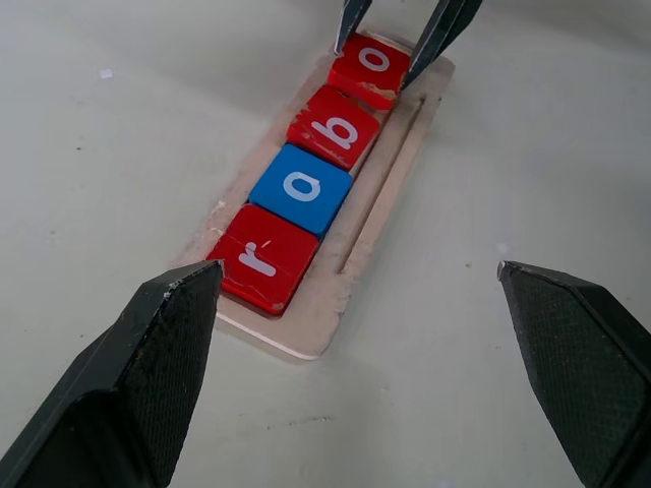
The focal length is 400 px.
Measure how much further back the wooden tray at (378,218) is relative to pixel (161,413). (in cm)
9.1cm
How much distance separates the camera from pixel (179,441) (cm)?
7.4cm
Pixel (574,311) to the wooden tray at (378,218), how far (cm)?
9.2cm
Is pixel (574,311) farther from the camera than pixel (462,464), or is it the other way around?
pixel (462,464)
Say the depth of pixel (434,433). (in cm)
12.9cm
Depth estimate for pixel (148,126), please. (in cm)
16.8cm
distance from pixel (148,126) to pixel (462,464) (cm)?
17.3cm
Depth reading at pixel (142,466) (cm)?
6.4cm
